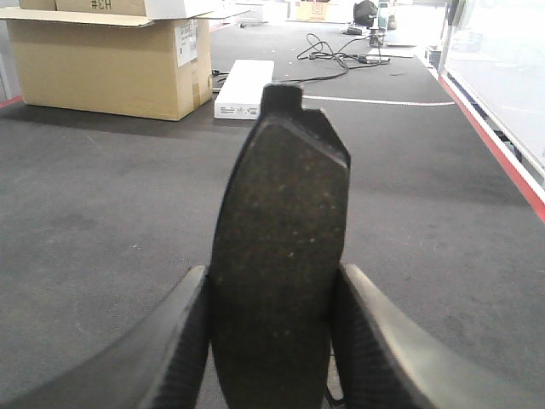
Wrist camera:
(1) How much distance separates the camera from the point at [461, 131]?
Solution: Roughly 1067 mm.
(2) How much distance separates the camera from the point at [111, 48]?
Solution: Roughly 1026 mm.
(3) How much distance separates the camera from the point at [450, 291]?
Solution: Roughly 526 mm.
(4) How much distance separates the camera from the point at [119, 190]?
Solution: Roughly 744 mm.
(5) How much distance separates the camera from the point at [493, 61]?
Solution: Roughly 1170 mm.
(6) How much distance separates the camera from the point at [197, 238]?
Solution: Roughly 617 mm.
